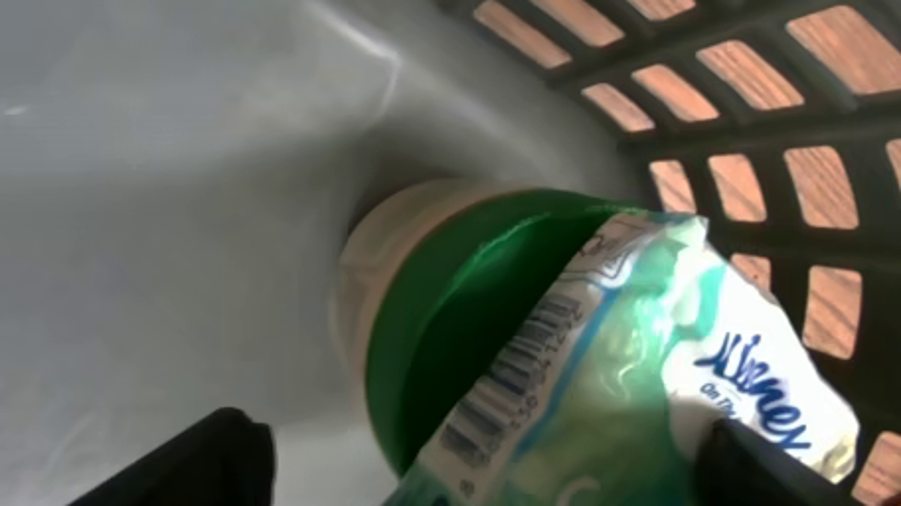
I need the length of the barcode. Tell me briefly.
0.023 m, roughly.
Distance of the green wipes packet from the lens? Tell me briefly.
The camera is 0.076 m from the green wipes packet.
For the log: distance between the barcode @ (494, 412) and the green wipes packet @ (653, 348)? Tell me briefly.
My estimate is 0.020 m.
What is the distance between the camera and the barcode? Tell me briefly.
Depth: 0.077 m.
